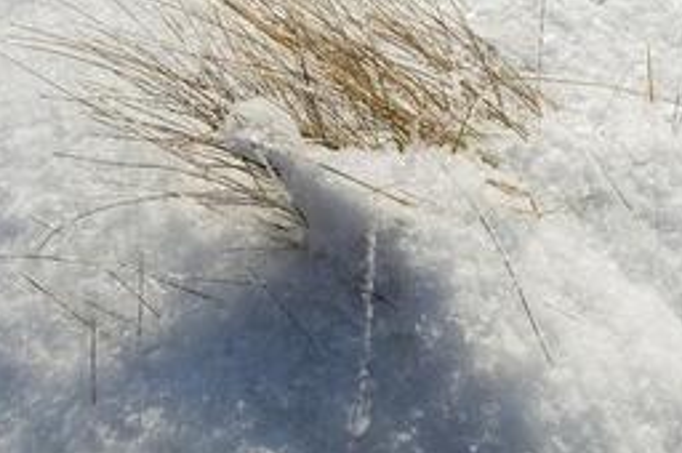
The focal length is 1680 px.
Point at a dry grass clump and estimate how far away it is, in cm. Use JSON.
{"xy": [283, 46], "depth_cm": 98.7}
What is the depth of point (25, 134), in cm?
102.7
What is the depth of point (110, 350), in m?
0.915
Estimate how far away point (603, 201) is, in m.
0.966
